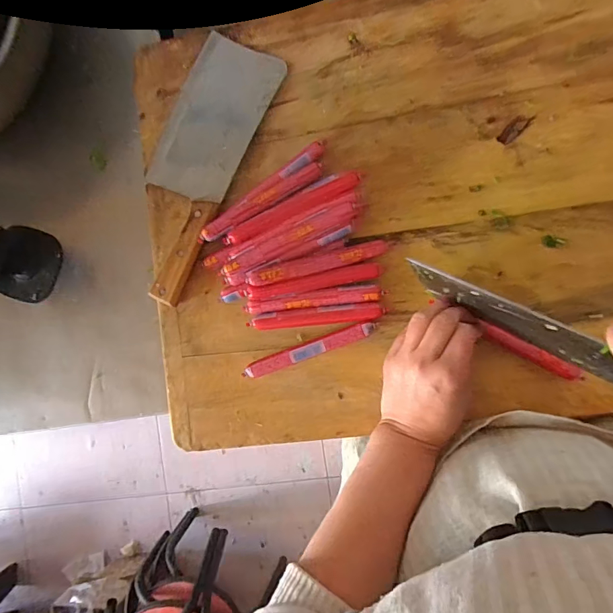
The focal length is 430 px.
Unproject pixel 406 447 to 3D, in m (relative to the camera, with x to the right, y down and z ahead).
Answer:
(0.084, 0.119, 0.361)

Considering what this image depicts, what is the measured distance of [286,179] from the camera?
0.433m

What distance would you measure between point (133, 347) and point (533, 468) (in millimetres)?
439

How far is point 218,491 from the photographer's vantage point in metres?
1.332

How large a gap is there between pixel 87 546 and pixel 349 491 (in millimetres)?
1405

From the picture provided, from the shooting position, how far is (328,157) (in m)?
0.436

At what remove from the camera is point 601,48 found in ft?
1.371

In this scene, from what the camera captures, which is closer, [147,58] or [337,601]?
[337,601]

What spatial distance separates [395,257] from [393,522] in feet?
0.785

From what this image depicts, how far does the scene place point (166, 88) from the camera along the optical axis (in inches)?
18.58

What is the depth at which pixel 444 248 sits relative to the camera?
0.424 metres

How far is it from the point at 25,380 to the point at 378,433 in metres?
0.444

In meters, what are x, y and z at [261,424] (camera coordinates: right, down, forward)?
(-0.046, 0.119, 0.431)

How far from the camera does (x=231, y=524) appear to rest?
1.301 metres

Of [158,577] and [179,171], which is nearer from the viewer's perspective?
[179,171]

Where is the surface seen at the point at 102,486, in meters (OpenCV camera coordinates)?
(-0.661, 0.584, 1.384)

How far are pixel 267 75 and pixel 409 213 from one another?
209 mm

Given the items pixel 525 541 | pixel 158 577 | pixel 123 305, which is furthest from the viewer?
pixel 158 577

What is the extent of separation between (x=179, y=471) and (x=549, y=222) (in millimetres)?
1277

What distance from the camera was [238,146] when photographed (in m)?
0.454

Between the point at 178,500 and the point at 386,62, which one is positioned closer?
the point at 386,62

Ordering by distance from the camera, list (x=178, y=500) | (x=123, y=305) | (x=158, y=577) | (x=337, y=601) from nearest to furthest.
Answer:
1. (x=337, y=601)
2. (x=123, y=305)
3. (x=158, y=577)
4. (x=178, y=500)

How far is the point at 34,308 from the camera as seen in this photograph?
537 mm
